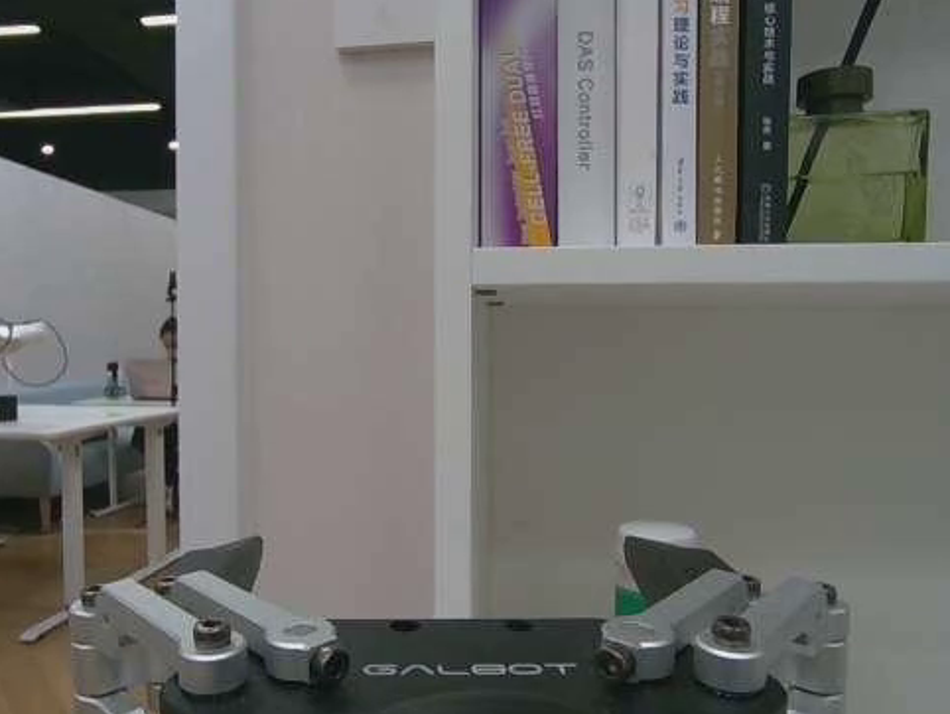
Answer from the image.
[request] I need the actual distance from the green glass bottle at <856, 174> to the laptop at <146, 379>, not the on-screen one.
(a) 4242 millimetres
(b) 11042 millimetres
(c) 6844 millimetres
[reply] a
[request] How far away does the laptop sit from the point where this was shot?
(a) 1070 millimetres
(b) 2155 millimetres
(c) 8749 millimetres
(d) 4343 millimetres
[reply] d
